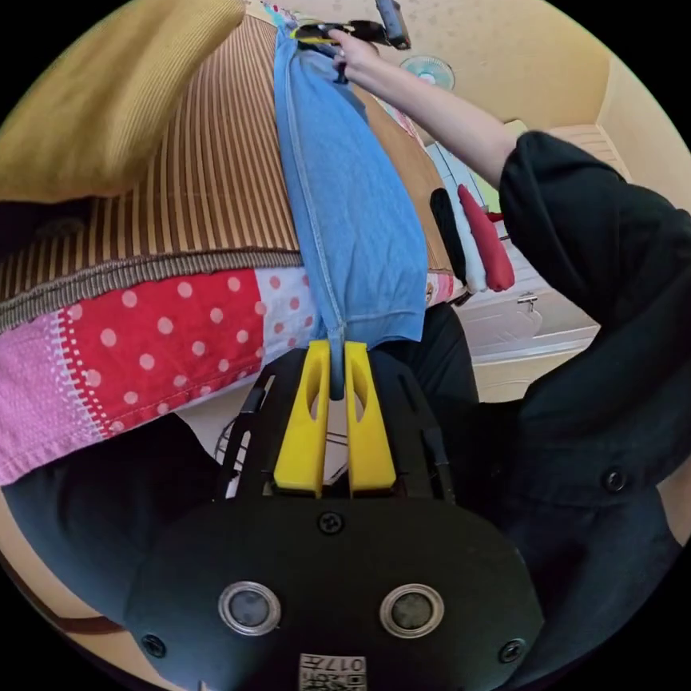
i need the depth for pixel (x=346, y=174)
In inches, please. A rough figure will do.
9 in

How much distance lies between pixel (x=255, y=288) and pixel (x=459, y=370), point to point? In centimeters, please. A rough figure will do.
50 cm

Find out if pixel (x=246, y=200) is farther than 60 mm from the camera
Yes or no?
yes

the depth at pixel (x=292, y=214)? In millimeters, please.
181 mm

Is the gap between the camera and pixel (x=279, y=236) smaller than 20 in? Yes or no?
yes

